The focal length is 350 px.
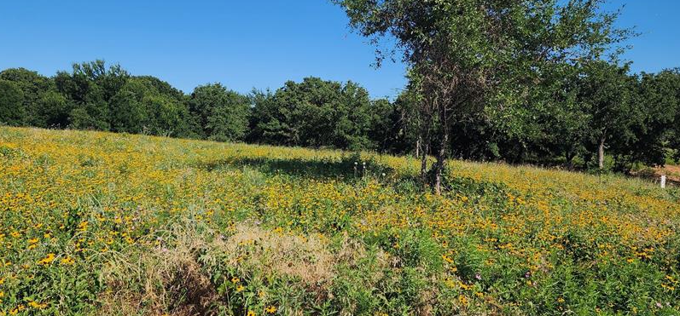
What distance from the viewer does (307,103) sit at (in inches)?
2123

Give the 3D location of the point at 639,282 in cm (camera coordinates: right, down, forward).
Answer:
(430, 180, 530)

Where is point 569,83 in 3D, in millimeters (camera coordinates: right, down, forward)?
(18718, -6180, 29608)

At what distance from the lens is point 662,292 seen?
5.19 meters

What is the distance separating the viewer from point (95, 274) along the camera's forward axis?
14.9 ft

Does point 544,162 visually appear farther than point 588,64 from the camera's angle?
Yes

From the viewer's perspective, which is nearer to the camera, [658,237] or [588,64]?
[658,237]

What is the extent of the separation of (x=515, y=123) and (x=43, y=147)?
1773cm

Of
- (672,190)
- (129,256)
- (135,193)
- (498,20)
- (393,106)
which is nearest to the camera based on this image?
(129,256)

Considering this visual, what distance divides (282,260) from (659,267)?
20.6 feet

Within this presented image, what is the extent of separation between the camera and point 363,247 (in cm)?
583

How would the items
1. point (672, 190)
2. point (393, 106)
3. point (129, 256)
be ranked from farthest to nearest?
point (672, 190)
point (393, 106)
point (129, 256)

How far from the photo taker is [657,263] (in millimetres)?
6162

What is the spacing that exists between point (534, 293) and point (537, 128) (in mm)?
7618

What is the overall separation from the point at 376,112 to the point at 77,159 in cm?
4460

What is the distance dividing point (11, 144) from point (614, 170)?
51.4 m

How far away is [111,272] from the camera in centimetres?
467

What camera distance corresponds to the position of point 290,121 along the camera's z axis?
195 ft

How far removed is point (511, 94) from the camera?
9.67 meters

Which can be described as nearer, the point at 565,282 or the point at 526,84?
the point at 565,282

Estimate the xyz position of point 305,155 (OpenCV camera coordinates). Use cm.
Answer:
(-209, -15, 1994)

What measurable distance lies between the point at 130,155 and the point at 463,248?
14.0m

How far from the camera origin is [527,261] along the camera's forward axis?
572 cm
